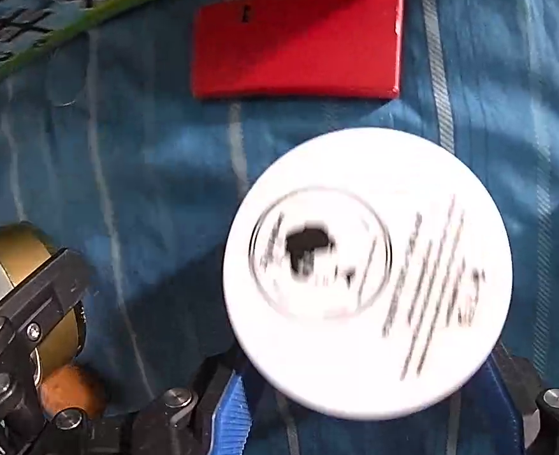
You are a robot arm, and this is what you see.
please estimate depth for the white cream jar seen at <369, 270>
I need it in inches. 3.0
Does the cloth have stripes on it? Yes, it has stripes.
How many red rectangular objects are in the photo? There is one red rectangular object.
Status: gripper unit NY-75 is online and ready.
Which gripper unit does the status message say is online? The gripper unit that is online is NY-75.
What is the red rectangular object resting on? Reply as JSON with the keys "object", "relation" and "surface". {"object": "red rectangular object", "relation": "on", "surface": "blue cloth"}
